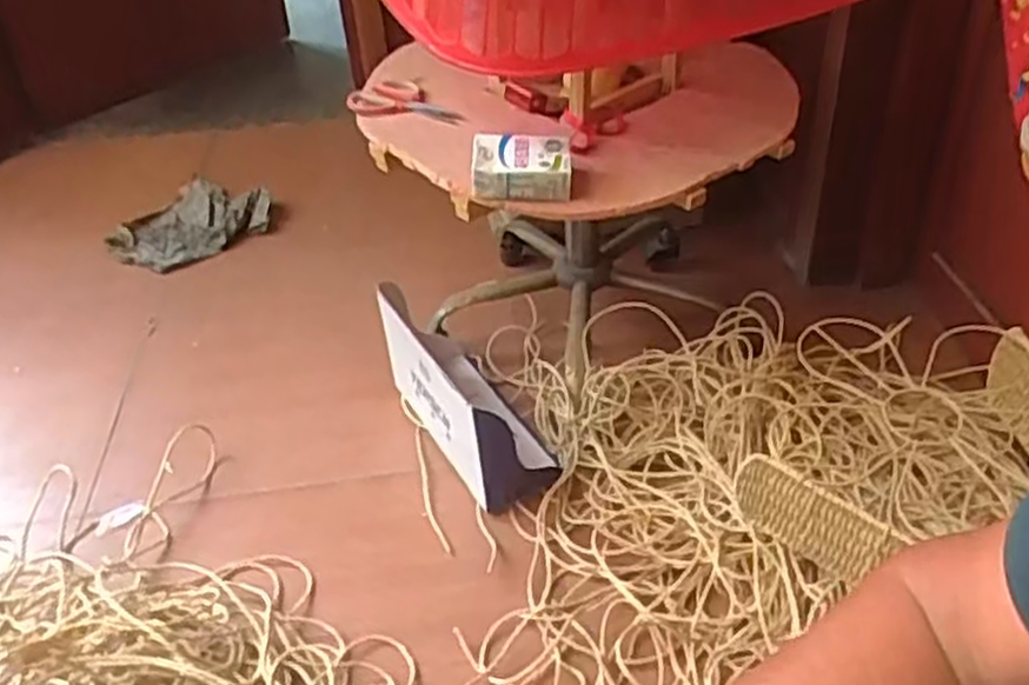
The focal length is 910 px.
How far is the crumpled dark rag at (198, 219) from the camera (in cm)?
165.7
